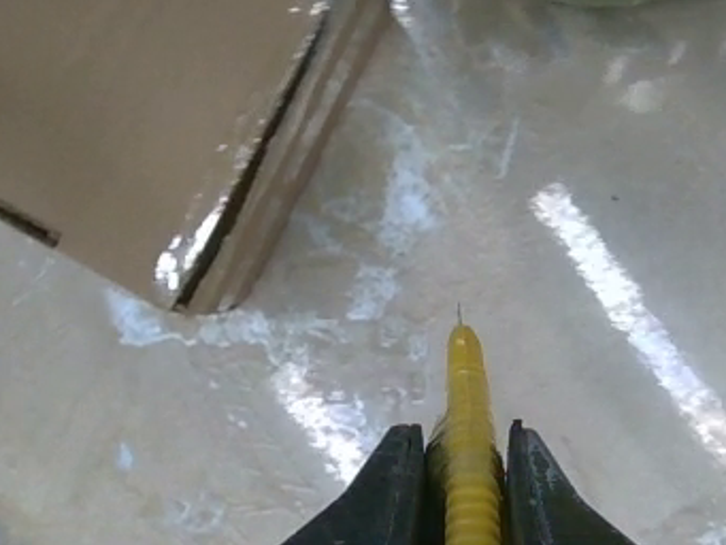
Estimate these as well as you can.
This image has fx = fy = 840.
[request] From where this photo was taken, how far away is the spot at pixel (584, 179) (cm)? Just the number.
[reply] 27.2
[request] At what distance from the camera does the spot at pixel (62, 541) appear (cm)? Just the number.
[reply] 30.4
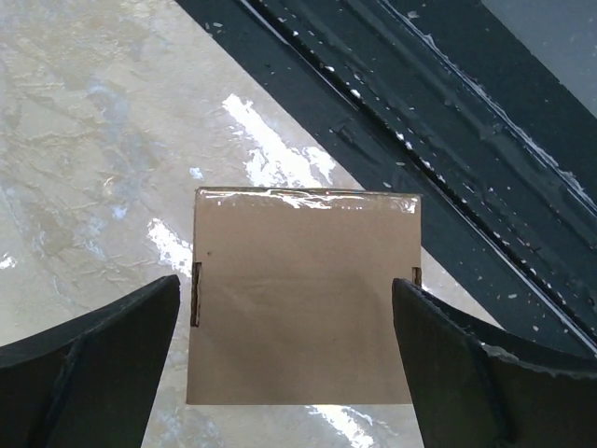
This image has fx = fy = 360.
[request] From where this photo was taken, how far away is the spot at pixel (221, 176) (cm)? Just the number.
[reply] 23.6
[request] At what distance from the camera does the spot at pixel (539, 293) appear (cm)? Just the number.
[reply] 24.6
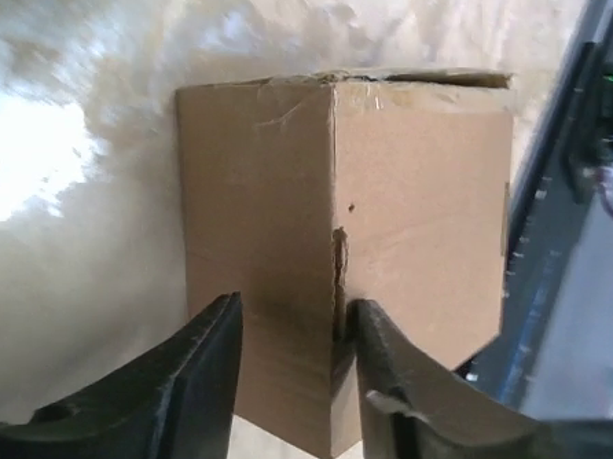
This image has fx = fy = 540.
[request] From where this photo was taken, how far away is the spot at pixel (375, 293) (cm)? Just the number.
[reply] 14.6
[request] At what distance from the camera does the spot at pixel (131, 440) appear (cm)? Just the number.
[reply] 6.3
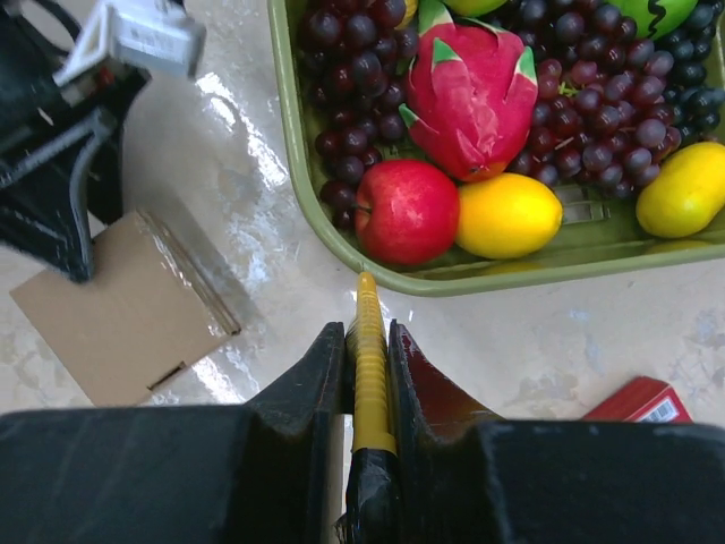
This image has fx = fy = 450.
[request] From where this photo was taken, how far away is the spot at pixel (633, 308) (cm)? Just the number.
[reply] 42.3
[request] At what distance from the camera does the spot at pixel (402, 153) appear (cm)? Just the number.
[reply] 35.0
